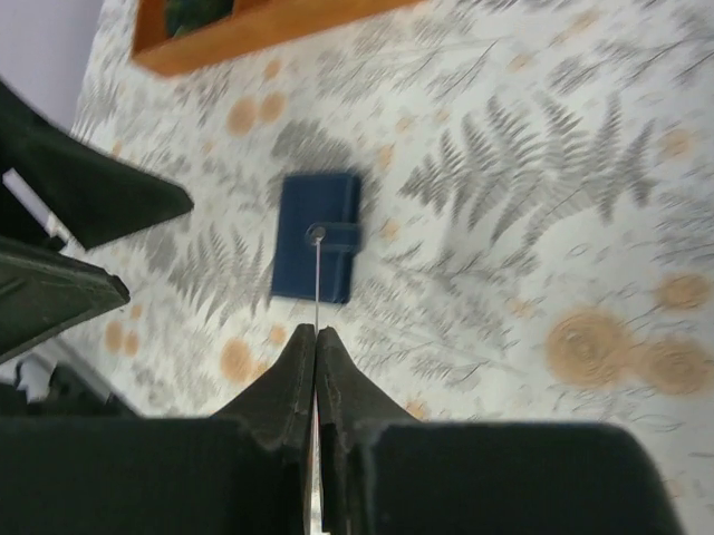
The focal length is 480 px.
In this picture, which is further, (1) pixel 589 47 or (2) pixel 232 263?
(2) pixel 232 263

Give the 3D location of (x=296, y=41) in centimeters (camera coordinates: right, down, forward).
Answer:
(-5.7, -20.8, 44.3)

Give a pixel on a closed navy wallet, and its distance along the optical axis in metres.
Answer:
(317,236), 0.365 metres

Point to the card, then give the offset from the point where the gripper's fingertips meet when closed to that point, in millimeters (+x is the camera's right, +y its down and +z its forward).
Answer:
(317,279), offset (-19, -11, 224)

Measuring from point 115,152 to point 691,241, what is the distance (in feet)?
1.995

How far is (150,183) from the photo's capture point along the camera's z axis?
209mm

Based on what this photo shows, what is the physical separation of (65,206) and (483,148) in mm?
256

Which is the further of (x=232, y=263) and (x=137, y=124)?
(x=137, y=124)

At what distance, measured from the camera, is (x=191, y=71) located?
527 mm

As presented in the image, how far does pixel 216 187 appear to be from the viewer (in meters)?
0.481

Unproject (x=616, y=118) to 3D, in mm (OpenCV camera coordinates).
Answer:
(150, -86, 291)

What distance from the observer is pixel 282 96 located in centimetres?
44.3

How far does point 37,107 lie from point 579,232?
2.437 ft

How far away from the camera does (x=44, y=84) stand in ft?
2.197

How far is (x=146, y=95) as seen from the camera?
57.4cm

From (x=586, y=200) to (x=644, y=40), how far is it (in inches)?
3.74

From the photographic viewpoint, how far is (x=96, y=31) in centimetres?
67.6

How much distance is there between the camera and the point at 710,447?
25.1cm

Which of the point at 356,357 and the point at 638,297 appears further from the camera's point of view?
the point at 356,357
